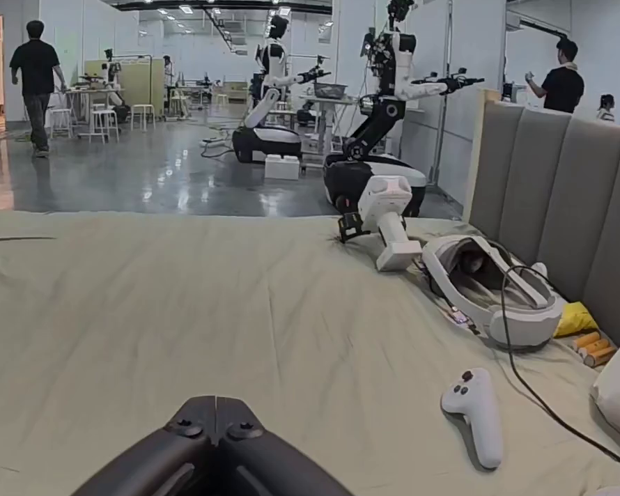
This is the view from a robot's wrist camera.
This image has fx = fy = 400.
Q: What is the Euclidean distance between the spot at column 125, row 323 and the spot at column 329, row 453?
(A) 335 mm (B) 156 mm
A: (A)
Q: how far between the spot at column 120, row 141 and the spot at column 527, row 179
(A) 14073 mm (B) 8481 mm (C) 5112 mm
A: (C)
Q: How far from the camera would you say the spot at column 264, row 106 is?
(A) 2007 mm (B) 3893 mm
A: (B)
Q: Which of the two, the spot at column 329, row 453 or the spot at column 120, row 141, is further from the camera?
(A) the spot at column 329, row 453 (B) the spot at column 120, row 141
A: (B)
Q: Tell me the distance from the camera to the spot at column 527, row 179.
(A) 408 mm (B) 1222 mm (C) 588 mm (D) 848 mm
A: (D)
